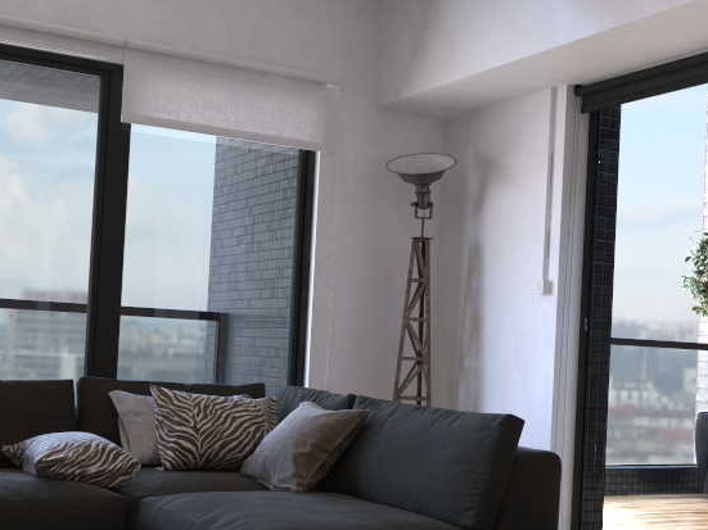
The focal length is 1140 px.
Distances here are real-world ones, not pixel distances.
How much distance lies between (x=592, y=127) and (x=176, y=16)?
1.90 m

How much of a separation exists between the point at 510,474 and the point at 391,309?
2.39m

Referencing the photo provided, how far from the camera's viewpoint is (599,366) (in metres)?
4.95

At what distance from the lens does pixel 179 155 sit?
17.2 ft

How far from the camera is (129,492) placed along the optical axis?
12.6 ft

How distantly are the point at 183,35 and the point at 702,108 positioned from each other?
4006 cm

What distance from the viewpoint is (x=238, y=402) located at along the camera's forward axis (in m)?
4.38

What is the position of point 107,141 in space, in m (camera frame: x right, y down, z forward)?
(-1.06, -0.53, 5.05)

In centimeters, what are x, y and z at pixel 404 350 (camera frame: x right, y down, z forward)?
(25, 43, 563)

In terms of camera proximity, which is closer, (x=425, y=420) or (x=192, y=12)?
(x=425, y=420)

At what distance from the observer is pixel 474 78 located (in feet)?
16.2

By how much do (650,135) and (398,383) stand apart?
3943 centimetres

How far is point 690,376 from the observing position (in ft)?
26.2

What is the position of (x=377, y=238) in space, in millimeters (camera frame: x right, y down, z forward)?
(115, -131, 5591)

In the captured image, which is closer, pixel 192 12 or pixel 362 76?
pixel 192 12

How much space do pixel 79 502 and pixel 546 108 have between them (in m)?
2.65

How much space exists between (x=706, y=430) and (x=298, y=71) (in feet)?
12.7

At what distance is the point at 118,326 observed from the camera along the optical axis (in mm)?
5050

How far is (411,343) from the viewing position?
5.43 meters

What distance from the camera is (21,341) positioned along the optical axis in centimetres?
488

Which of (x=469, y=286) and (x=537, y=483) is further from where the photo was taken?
(x=469, y=286)

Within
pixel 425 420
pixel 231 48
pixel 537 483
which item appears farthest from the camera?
pixel 231 48

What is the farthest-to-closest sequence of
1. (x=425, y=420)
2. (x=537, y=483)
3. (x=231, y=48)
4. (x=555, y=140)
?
1. (x=231, y=48)
2. (x=555, y=140)
3. (x=425, y=420)
4. (x=537, y=483)
